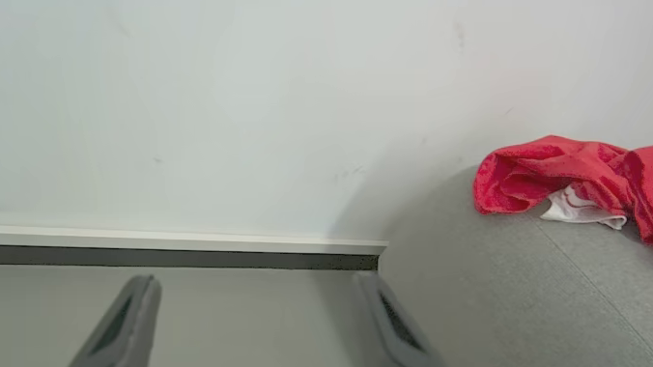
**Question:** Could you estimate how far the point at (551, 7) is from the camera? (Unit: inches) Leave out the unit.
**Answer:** 28.0

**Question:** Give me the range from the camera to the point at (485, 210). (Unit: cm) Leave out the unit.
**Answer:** 58.7

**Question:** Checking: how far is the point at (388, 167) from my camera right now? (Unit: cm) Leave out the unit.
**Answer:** 78.5

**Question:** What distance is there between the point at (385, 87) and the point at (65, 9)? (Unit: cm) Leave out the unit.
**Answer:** 41.0

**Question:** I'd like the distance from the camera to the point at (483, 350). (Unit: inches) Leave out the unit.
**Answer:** 21.8

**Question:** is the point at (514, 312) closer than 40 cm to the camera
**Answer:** No

